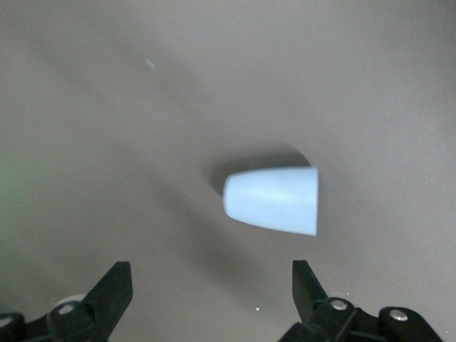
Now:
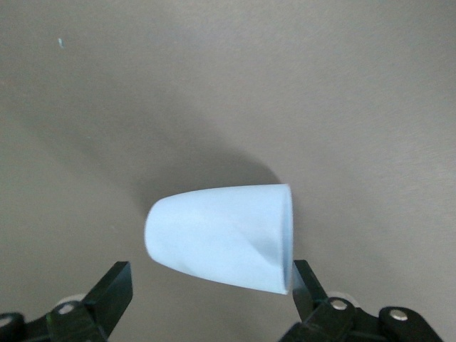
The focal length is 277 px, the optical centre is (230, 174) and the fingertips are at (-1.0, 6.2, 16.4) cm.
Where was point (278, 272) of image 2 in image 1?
[314, 224]
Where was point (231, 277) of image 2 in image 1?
[284, 227]
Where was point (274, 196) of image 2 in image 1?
[309, 175]
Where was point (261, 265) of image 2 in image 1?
[304, 220]
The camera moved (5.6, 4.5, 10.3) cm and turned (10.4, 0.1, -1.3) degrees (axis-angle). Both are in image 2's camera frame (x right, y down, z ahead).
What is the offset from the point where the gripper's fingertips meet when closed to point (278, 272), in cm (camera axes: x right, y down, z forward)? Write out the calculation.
Same point in image 1: (314, 224)
Lens distortion: small
Corrected for the turn = (314, 224) rotated by (-10.4, -0.1, 1.3) degrees = (316, 280)
Parallax in x = 316 - 278 = 38 px
Pixels from centre = 316 - 230 = 86 px
Depth = (focal length * move right - pixels from centre * move ahead) / parallax = (277 * 5.6 - 86 * 10.3) / 38 = (1551.2 - 885.8) / 38 = 665.4 / 38 = 17.5 cm
Right of the camera = (x - centre x) * depth / focal length = (278 - 230) * 17.5 / 277 = 3.0 cm
Down from the camera = (y - centre y) * depth / focal length = (272 - 174) * 17.5 / 277 = 6.2 cm
Offset = (right, down, depth) - fingertips = (3.0, 6.2, 17.5) - (-1.0, 6.2, 16.4) = (4.0, 0.0, 1.1) cm
Would the fingertips close on that exact spot? maybe
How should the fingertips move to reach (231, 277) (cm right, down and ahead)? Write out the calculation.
Same point in image 1: (284, 227)
Lens distortion: small
Corrected for the turn = (284, 227) rotated by (-10.4, -0.1, 1.3) degrees = (285, 283)
Parallax in x = 285 - 231 = 54 px
Pixels from centre = 285 - 230 = 55 px
Depth = (focal length * move right - pixels from centre * move ahead) / parallax = (277 * 5.6 - 55 * 10.3) / 54 = (1551.2 - 566.5) / 54 = 984.7 / 54 = 18.2 cm
Right of the camera = (x - centre x) * depth / focal length = (231 - 230) * 18.2 / 277 = 0.1 cm
Down from the camera = (y - centre y) * depth / focal length = (277 - 174) * 18.2 / 277 = 6.8 cm
Offset = (right, down, depth) - fingertips = (0.1, 6.8, 18.2) - (-1.0, 6.2, 16.4) = (1.1, 0.6, 1.8) cm
Would the fingertips close on that exact spot? no
